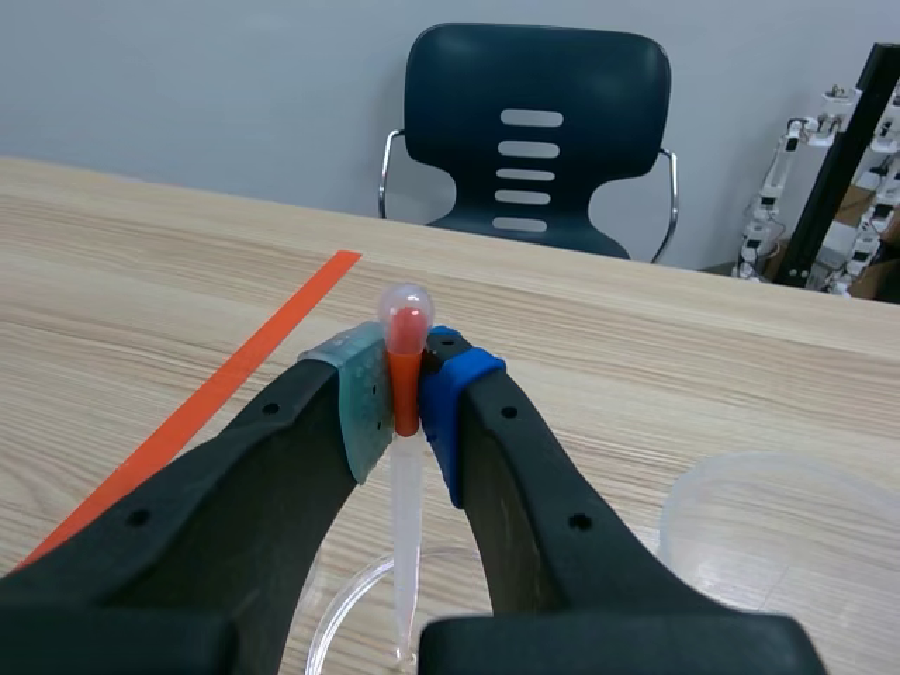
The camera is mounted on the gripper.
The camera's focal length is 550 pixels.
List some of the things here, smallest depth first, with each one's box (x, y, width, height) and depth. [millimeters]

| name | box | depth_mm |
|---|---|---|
| clear plastic container | [660, 453, 240, 222] | 233 |
| orange tape strip | [22, 250, 339, 314] | 265 |
| dark blue chair | [380, 24, 298, 238] | 958 |

